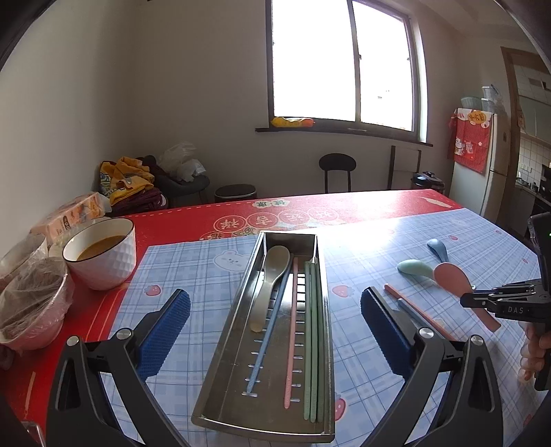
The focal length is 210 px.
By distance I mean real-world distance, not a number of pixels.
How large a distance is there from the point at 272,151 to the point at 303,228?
92.5cm

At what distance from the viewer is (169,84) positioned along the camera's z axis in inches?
36.15

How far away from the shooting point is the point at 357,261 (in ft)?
1.06

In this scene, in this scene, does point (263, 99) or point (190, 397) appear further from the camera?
point (263, 99)

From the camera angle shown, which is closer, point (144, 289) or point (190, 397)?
point (190, 397)

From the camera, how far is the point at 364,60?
116.1 cm

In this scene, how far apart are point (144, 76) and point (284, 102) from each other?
37.03 inches

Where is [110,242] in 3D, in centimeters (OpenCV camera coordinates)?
(-30.5, 2.6, 31.0)

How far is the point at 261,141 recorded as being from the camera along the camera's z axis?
1190 mm

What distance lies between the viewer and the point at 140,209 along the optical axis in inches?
25.14

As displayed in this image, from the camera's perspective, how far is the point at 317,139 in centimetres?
124.9

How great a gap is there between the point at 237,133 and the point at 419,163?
151.4 cm

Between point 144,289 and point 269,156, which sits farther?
point 269,156

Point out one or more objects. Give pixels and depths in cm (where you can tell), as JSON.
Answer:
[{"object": "steel utensil tray", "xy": [220, 357], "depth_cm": 14.4}, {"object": "blue chopstick", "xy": [272, 319], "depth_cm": 22.3}, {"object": "fridge", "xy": [469, 186]}, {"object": "box", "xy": [69, 216]}, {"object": "pink chopstick", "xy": [292, 329], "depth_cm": 21.2}, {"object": "beige spoon", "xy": [272, 271], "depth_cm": 29.2}]

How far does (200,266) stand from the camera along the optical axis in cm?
32.3

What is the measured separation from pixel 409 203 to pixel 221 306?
615 millimetres

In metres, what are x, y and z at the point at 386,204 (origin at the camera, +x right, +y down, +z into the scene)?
(0.329, -0.071, 0.557)

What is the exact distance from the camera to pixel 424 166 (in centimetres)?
149.6
